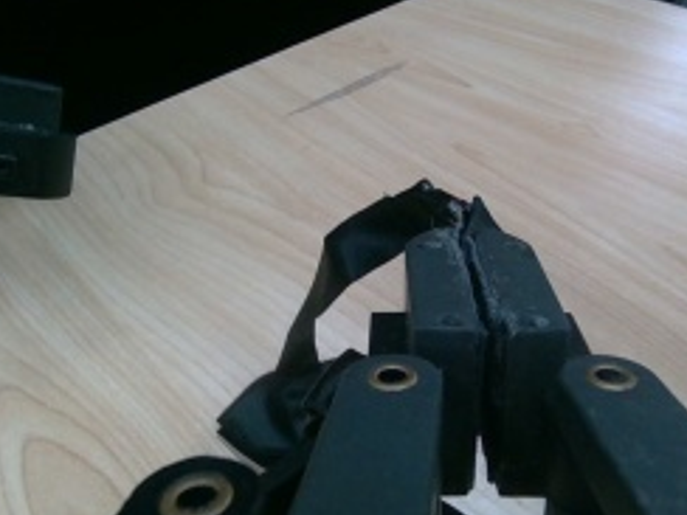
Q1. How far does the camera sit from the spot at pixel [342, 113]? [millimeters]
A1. Somewhere near 345 mm.

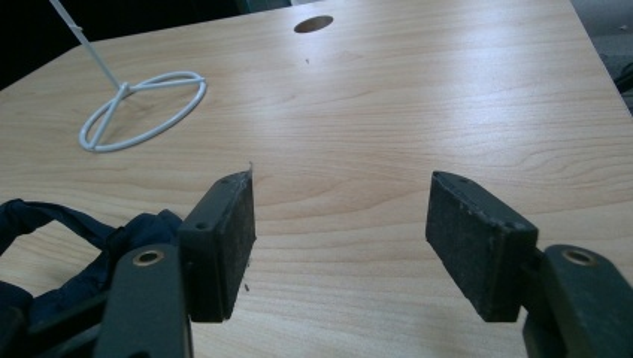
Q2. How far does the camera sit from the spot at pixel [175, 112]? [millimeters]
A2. Somewhere near 316 mm.

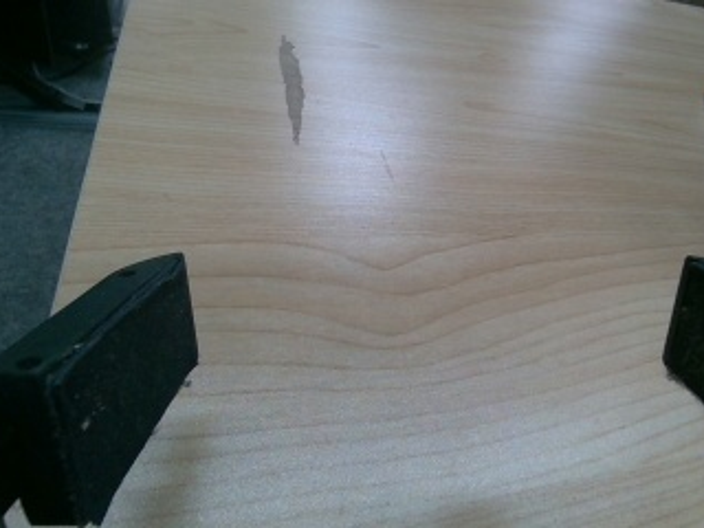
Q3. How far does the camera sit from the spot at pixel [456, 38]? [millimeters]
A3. Somewhere near 290 mm.

